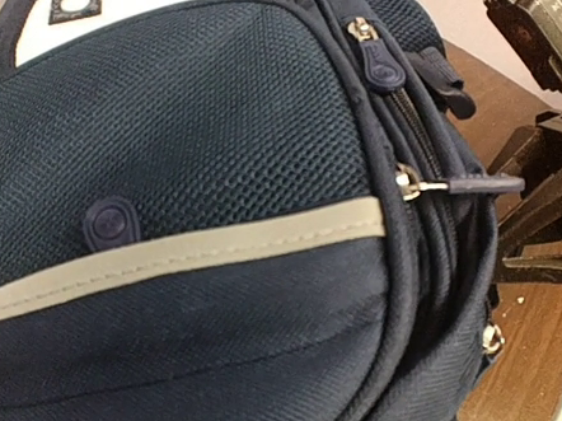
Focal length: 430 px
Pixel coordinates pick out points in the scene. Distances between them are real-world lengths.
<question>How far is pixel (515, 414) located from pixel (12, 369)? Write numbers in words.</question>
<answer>Eleven inches.</answer>
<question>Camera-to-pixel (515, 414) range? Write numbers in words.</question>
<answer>Nine inches.</answer>
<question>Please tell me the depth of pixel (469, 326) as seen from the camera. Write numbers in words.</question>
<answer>Four inches.</answer>
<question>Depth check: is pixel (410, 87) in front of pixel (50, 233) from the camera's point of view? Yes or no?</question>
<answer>No.</answer>
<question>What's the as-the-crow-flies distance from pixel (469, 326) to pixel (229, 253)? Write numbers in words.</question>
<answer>Two inches.</answer>
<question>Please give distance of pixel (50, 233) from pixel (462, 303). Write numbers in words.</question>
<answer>Four inches.</answer>
